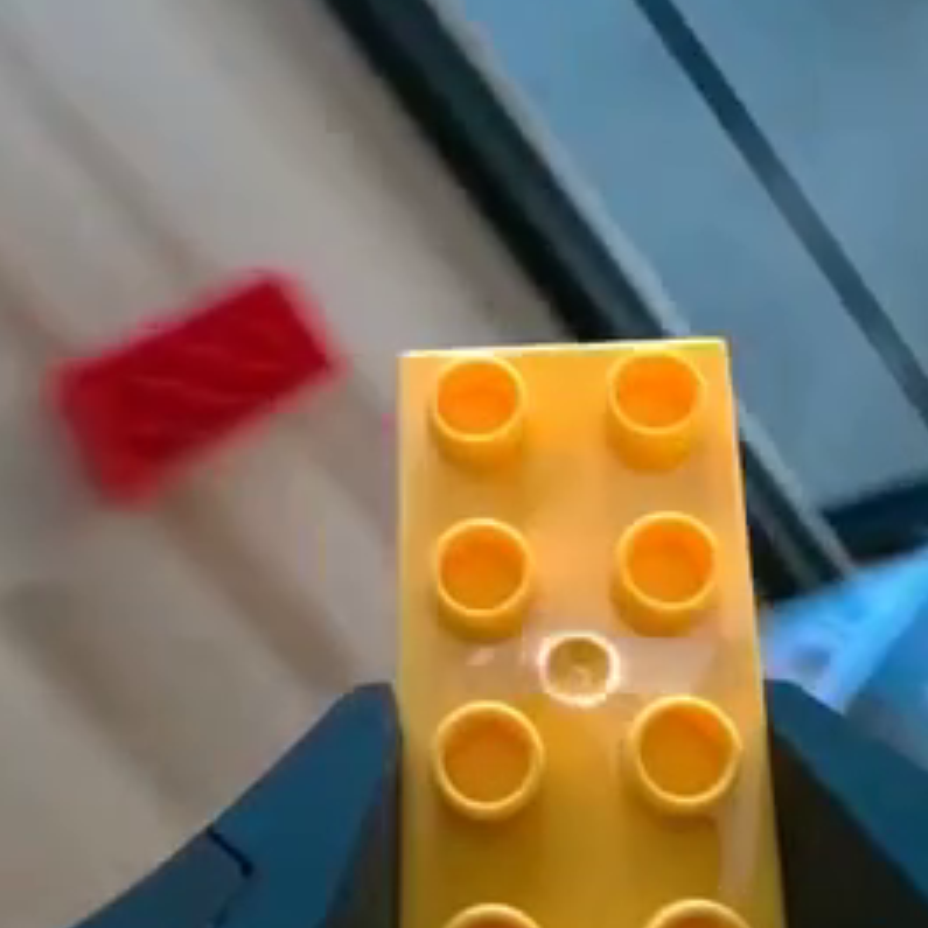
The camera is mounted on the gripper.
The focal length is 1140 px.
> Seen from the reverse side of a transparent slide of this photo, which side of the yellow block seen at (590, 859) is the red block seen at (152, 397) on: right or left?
right
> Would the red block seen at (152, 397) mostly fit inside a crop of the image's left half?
yes
